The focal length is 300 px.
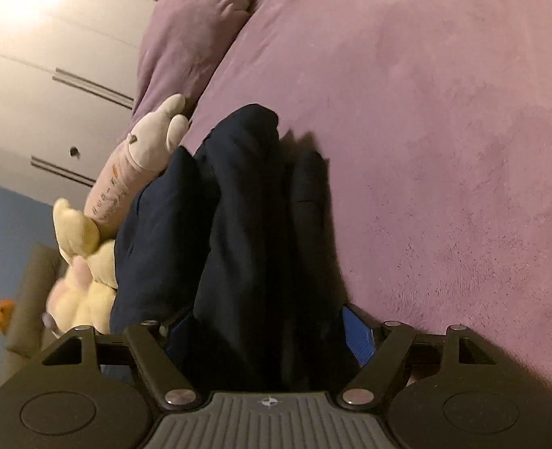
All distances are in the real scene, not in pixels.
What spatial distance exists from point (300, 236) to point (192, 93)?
0.692 meters

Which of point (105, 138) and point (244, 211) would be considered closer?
point (244, 211)

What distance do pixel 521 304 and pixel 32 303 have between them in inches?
84.03

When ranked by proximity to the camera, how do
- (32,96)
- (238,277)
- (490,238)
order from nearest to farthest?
1. (490,238)
2. (238,277)
3. (32,96)

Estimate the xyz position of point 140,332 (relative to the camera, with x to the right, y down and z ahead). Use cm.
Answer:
(-4.2, 3.3, 8.2)

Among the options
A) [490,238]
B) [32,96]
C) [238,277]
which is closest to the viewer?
[490,238]

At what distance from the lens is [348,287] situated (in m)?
0.140

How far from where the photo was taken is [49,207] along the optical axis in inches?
87.18

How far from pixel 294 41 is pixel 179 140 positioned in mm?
425

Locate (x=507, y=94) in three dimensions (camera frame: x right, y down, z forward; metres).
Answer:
(0.113, -0.065, 0.104)

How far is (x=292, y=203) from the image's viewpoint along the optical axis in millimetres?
166

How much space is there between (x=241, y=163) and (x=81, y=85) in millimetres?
2277

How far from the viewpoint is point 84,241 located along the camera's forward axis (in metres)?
0.772

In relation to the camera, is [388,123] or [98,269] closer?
[388,123]

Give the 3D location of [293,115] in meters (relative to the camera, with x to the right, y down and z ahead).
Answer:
(0.017, -0.105, 0.277)

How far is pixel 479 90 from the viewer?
119 millimetres

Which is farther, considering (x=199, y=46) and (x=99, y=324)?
(x=99, y=324)

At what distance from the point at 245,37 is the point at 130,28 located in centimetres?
163.0

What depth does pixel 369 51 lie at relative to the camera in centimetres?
20.9

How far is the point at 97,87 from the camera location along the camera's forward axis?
5.697 feet

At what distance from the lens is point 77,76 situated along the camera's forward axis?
5.329ft

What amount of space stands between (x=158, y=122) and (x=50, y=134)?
194.5 cm

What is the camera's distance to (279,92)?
0.322 m
